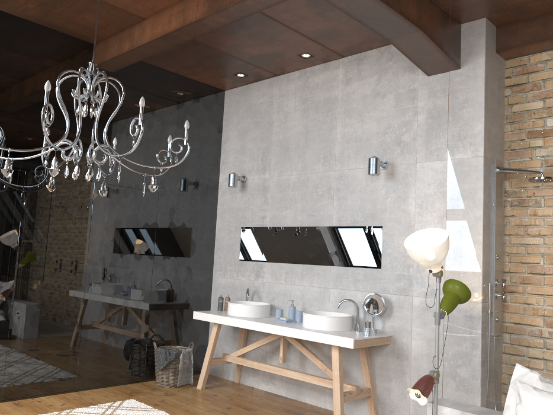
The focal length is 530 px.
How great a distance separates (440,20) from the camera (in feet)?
13.4

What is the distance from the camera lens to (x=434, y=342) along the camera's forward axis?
4.23 m

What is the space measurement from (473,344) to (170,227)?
347cm

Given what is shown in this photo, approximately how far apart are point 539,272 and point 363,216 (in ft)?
6.10

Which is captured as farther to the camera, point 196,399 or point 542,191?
point 196,399

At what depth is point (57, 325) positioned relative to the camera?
4.82 meters

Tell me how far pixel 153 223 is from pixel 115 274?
685 millimetres

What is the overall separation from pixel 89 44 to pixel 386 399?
4307 millimetres

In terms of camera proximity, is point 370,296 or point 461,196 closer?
point 461,196

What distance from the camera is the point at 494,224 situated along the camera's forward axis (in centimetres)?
338

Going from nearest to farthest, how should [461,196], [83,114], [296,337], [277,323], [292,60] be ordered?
[461,196] → [83,114] → [296,337] → [277,323] → [292,60]

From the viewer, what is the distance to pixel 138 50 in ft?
15.5

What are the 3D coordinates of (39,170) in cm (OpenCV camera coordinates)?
(-215, -34, 475)

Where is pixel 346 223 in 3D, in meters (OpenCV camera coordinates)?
(0.65, 0.15, 4.95)

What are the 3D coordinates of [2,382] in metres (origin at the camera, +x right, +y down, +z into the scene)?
(-2.34, 1.50, 4.47)

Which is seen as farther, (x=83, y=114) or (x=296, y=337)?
(x=296, y=337)

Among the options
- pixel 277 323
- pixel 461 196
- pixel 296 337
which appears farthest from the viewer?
pixel 277 323

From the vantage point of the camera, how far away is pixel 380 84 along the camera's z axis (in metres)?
4.86

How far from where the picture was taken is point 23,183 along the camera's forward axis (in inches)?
183

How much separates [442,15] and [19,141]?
12.2ft

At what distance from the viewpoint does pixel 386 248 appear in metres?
4.63

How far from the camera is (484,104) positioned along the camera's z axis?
351cm

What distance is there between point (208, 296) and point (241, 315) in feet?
3.57
